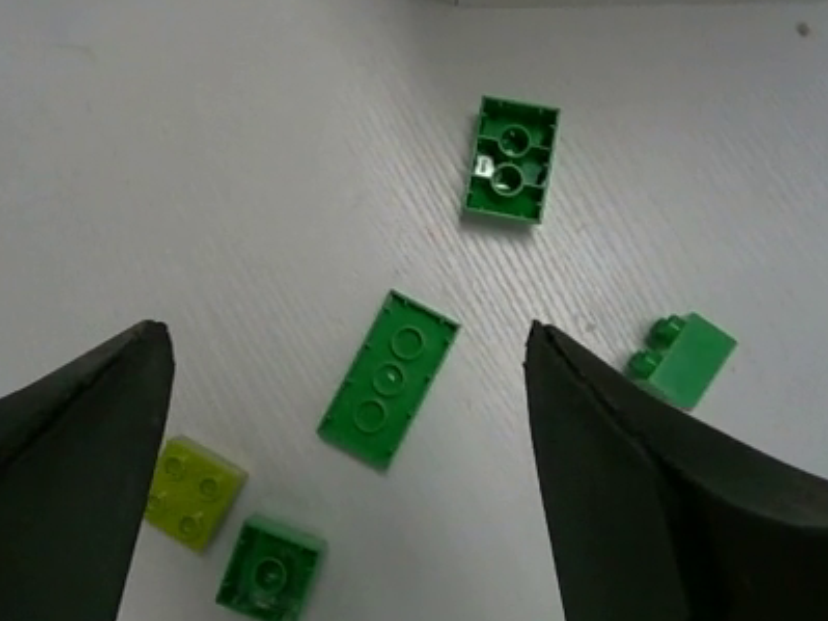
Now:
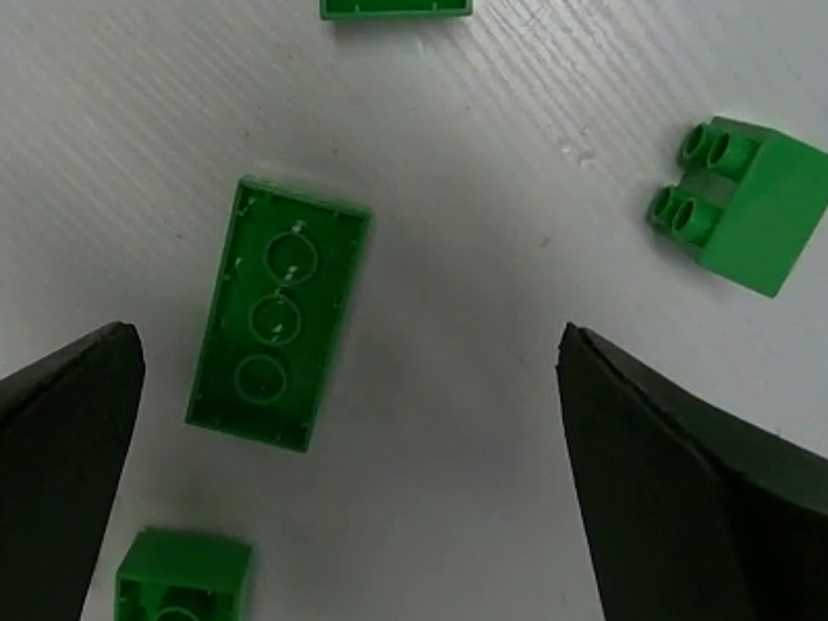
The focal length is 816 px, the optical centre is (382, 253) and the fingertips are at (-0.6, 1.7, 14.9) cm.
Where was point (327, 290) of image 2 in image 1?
[426, 365]
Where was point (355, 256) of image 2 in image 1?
[447, 348]
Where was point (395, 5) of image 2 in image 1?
[502, 210]
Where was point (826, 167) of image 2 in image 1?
[723, 340]
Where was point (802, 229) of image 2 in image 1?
[707, 374]
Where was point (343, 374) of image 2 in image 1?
[420, 429]
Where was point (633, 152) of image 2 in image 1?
[619, 330]
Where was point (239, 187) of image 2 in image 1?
[389, 293]
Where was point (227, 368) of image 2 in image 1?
[350, 403]
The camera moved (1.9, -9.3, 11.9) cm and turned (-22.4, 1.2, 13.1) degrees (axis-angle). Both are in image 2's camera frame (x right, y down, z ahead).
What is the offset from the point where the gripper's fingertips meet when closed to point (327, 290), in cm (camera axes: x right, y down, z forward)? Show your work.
Match in image 1: (426, 365)
Lens distortion: small
With the camera's turn undone = (426, 365) rotated by (22.4, -1.2, -13.1) degrees = (397, 32)
Disparity in y = 32 - 290 = -258 px
Pixels from centre = 32 - 253 = -221 px
Depth = (focal length · move down - pixels from centre · move ahead) / disparity = (816 · (-9.3) - (-221) · 11.9) / (-258) = (-7588.8 - (-2629.9)) / (-258) = -4958.9 / (-258) = 19.2 cm
Right of the camera = (x - centre x) · depth / focal length = (327 - 382) · 19.2 / 816 = -1.3 cm
Down from the camera = (y - centre y) · depth / focal length = (290 - 253) · 19.2 / 816 = 0.9 cm
Offset = (right, down, depth) - fingertips = (-1.3, 0.9, 19.2) - (-0.6, 1.7, 14.9) = (-0.7, -0.8, 4.3) cm
Would closing now pinch that exact spot? no
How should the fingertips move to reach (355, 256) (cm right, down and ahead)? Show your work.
Match in image 1: (447, 348)
Lens distortion: small
With the camera's turn undone = (447, 348) rotated by (22.4, -1.2, -13.1) degrees = (415, 9)
Disparity in y = 9 - 256 = -247 px
Pixels from centre = 9 - 253 = -244 px
Depth = (focal length · move down - pixels from centre · move ahead) / disparity = (816 · (-9.3) - (-244) · 11.9) / (-247) = (-7588.8 - (-2903.6)) / (-247) = -4685.2 / (-247) = 19.0 cm
Right of the camera = (x - centre x) · depth / focal length = (355 - 382) · 19.0 / 816 = -0.6 cm
Down from the camera = (y - centre y) · depth / focal length = (256 - 253) · 19.0 / 816 = 0.1 cm
Offset = (right, down, depth) - fingertips = (-0.6, 0.1, 19.0) - (-0.6, 1.7, 14.9) = (0.0, -1.6, 4.1) cm
Would closing now pinch that exact spot? no
